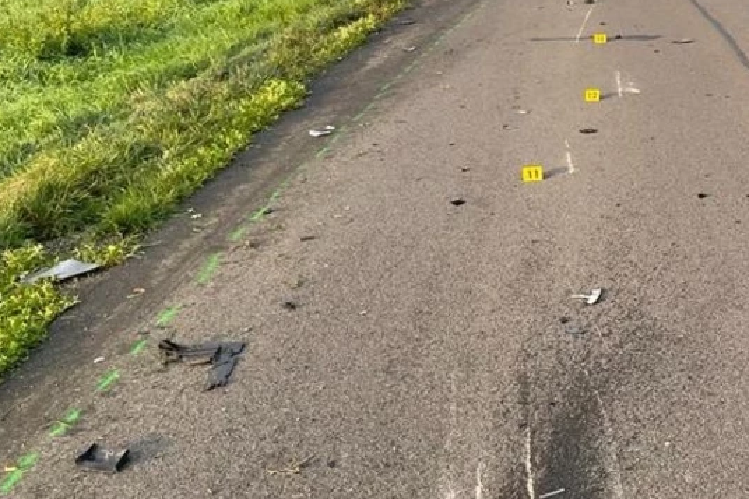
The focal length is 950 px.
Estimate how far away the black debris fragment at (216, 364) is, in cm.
391.4
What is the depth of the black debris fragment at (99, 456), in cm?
323.9
